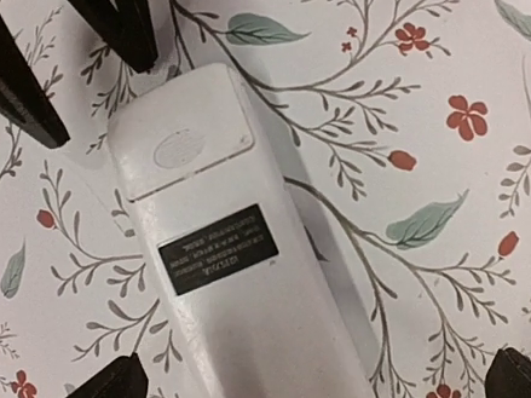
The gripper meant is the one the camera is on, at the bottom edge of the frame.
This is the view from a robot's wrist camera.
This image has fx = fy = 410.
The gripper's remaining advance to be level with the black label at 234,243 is 4.1 centimeters.
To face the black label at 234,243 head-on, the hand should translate 2.5 centimeters to the left and 1.4 centimeters up.
